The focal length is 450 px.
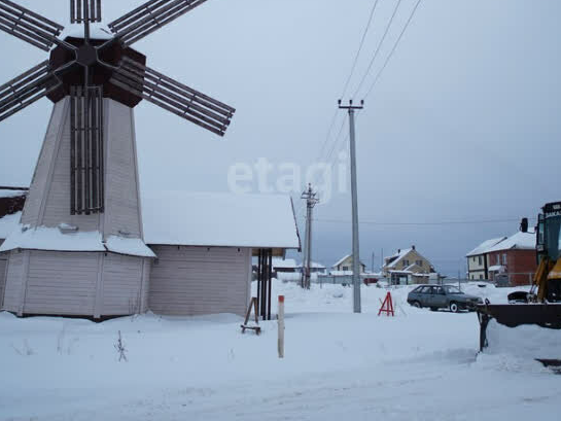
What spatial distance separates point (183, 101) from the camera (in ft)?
53.1

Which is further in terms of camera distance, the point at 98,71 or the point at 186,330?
the point at 98,71

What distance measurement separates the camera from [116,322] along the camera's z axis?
557 inches

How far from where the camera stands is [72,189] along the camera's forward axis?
14554 mm

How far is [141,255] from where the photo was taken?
15.6m

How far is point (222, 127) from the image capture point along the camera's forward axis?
16.2m

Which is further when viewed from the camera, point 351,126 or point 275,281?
point 275,281

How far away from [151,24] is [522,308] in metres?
14.7

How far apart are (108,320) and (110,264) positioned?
178 cm

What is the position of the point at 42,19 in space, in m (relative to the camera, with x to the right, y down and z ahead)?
(-8.18, -6.58, 15.81)

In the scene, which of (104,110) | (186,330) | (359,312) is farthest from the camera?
(359,312)

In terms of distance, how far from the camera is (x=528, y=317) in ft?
25.6

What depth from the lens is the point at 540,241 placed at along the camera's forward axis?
958 cm

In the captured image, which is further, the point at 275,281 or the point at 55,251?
the point at 275,281

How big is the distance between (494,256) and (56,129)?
5292 cm

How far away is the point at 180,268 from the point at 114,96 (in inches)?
270

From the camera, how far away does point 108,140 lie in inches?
605

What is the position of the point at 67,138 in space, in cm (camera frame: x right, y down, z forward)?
(-711, -240, 1525)

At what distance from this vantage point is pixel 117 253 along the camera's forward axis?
48.4 feet

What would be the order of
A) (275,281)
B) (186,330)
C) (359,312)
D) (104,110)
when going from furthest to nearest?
(275,281)
(359,312)
(104,110)
(186,330)

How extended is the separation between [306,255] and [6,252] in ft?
113

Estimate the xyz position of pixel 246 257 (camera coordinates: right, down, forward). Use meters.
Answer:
(-1.38, 1.94, 18.41)

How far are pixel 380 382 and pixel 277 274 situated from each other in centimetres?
6889
